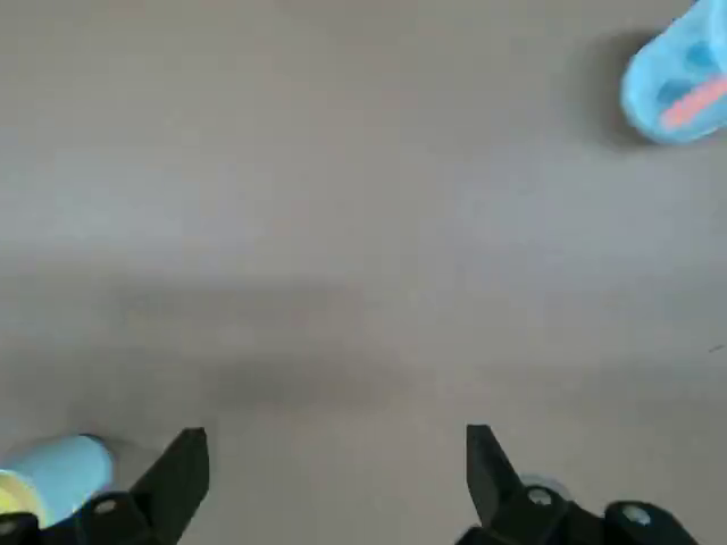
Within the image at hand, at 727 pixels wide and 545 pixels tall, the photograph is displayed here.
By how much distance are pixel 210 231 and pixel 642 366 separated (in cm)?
37.0

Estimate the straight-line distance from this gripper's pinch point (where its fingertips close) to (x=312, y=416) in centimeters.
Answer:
23.2

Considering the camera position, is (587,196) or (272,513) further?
(272,513)

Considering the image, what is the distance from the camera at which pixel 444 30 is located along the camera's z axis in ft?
1.14

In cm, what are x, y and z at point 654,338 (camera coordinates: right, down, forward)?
(23.0, 5.1, 34.6)

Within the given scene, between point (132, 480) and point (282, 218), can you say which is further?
point (132, 480)

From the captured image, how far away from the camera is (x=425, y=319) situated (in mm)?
362

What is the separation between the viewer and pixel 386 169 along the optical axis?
1.176 feet

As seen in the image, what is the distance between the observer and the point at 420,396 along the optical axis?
36.6 cm

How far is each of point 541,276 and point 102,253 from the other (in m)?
0.37

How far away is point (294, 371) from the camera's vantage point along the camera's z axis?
0.37 metres

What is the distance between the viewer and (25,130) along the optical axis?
1.258ft

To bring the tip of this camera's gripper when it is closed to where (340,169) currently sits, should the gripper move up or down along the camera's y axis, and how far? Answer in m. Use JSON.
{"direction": "up", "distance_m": 0.141}

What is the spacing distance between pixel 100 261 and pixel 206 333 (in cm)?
11.4

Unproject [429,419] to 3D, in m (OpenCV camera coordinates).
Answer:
(0.054, 0.121, 0.366)

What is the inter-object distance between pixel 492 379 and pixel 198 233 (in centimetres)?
27.6

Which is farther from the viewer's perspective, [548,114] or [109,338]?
[109,338]

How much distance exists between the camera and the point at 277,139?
365 millimetres

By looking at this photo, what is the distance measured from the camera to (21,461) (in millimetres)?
339

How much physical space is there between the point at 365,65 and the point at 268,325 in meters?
0.23

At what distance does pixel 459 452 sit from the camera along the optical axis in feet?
1.20

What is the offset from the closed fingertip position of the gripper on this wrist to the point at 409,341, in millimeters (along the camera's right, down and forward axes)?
(45, 1, 209)

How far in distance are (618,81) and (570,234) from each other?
0.12 meters

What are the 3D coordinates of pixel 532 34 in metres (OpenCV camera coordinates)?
(0.131, -0.188, 0.342)

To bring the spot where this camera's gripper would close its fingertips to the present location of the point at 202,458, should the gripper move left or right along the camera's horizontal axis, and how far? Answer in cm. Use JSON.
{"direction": "left", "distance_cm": 4.3}
